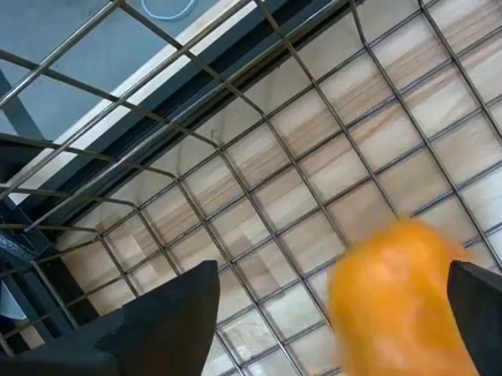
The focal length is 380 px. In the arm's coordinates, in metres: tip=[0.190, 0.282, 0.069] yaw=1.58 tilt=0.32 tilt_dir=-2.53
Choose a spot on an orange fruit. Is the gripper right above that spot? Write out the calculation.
Orange fruit: pixel (407, 363)
Spot straight below the gripper: (343, 259)
Offset right in the image ≈ 0.022 m
Offset up in the image ≈ -0.032 m
Image right, in the arm's axes = (cos(yaw), sin(yaw)) = (cos(1.58), sin(1.58)) = (-0.009, 1.000)
Image up, in the arm's axes = (-sin(yaw), cos(yaw)) = (-1.000, -0.009)
Move = offset right * image right + offset up * image up = 0.022 * (-0.009, 1.000) + (-0.032) * (-1.000, -0.009) = (0.032, 0.022) m
Target = tip + move = (0.190, 0.282) + (0.032, 0.022) = (0.222, 0.304) m
Length of the move = sqrt(0.032^2 + 0.022^2) = 0.039 m
Lined up (within 0.02 m)? 0.039 >= 0.02, so no
